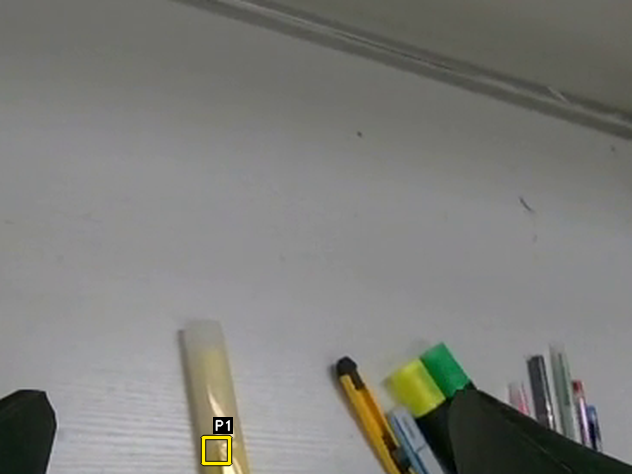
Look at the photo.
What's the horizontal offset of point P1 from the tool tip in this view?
left: 26 mm
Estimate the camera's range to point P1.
363 mm
